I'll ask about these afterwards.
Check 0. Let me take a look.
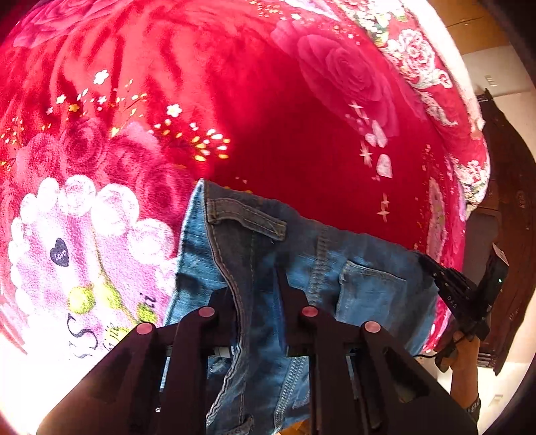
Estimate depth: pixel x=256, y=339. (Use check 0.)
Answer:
11.5 centimetres.
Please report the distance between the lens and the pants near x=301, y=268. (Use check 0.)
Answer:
13.2 centimetres.
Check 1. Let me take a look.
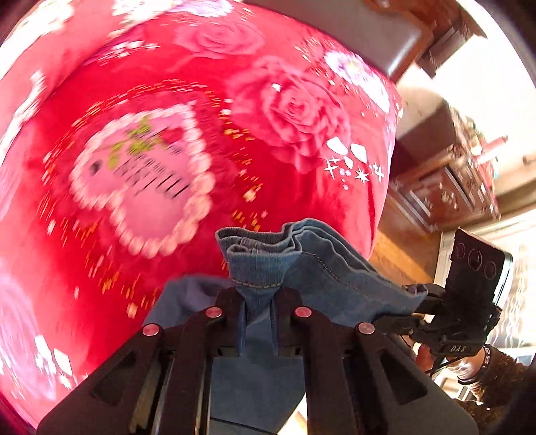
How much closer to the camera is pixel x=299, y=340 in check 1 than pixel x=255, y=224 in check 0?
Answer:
4.9 centimetres.
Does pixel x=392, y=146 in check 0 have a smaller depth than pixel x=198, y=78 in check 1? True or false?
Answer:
True.
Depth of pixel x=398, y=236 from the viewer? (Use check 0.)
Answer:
25.1 centimetres.
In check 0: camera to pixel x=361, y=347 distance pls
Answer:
6.3 centimetres.
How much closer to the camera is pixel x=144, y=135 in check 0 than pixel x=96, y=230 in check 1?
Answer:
8.7 centimetres.
